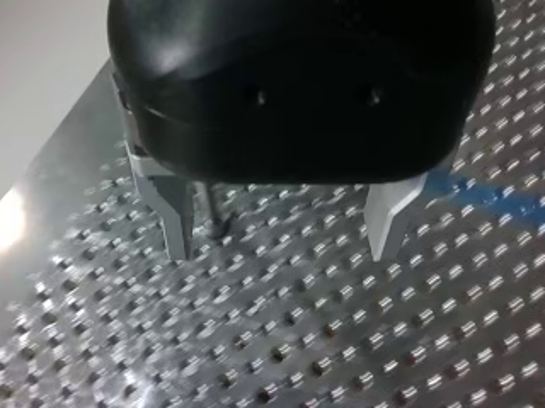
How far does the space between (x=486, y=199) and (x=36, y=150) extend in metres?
0.285

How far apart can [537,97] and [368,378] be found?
0.706ft

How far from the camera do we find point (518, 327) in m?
0.255

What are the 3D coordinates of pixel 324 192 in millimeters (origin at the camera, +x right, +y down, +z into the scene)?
(30, -6, 302)

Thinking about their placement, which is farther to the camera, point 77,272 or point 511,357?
point 77,272

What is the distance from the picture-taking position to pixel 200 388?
241 mm

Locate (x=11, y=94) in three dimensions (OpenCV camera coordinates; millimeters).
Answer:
(-195, -82, 381)

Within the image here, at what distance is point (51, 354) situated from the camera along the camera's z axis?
252 mm

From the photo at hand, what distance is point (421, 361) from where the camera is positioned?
24.6cm

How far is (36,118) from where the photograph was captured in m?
0.363

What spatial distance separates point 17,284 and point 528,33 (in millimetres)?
372

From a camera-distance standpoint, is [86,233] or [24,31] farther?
[24,31]

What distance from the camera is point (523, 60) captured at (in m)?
0.361

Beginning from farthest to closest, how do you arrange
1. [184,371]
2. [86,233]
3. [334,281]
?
[86,233] → [334,281] → [184,371]

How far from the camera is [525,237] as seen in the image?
11.12 inches

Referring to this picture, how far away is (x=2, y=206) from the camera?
0.307 m

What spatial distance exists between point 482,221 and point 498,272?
0.101ft

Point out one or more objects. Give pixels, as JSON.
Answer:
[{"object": "blue cable", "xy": [504, 199]}]
